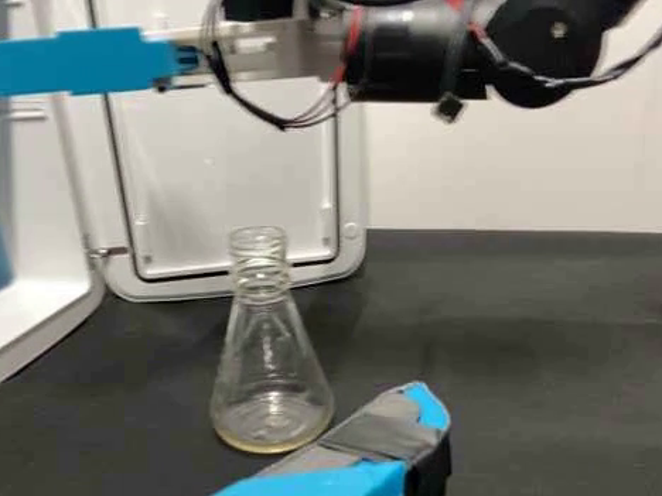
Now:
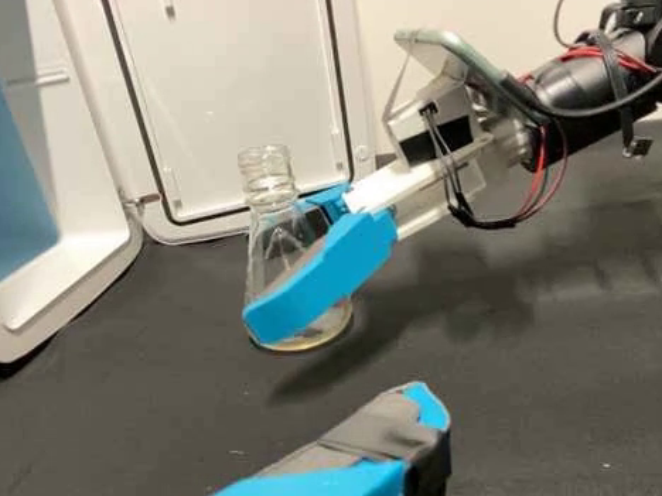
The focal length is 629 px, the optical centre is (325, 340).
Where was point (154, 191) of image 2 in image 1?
[124, 243]
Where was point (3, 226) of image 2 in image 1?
out of view
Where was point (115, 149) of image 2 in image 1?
[86, 195]
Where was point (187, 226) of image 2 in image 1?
[155, 284]
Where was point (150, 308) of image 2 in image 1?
[97, 377]
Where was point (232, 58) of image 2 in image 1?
[226, 119]
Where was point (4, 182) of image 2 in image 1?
out of view
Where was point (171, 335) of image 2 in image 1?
[114, 416]
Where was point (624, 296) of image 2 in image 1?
[619, 440]
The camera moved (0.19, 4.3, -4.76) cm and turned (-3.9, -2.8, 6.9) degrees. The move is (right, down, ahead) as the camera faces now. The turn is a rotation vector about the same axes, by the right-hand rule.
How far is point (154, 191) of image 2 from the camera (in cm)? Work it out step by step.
Match in image 1: (124, 243)
Lens distortion: small
With the camera's turn undone = (124, 243) rotated by (3.9, 2.8, -6.9) degrees = (143, 224)
Disparity in y = 224 - 191 = 33 px
Pixels from centre = 224 - 340 = -116 px
Depth = (focal length · move down - pixels from centre · move ahead) / disparity = (629 · 4.3 - (-116) · (-4.76)) / 33 = (2704.7 - 552.16) / 33 = 2152.54 / 33 = 65.2 cm
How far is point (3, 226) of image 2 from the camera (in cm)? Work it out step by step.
Match in image 1: out of view, so can't triangulate
Depth by eye ≈ 64.9 cm
